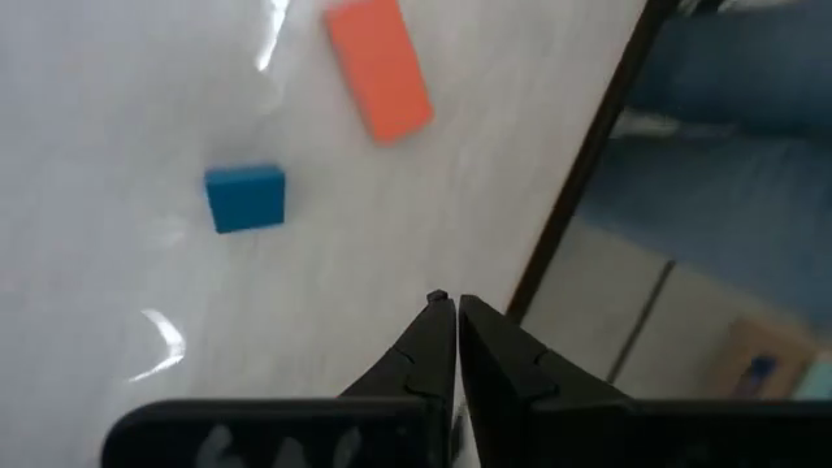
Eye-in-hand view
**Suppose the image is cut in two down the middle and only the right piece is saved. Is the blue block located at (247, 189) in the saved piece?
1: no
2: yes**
1

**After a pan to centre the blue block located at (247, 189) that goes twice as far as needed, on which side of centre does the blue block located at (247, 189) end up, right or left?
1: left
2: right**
2

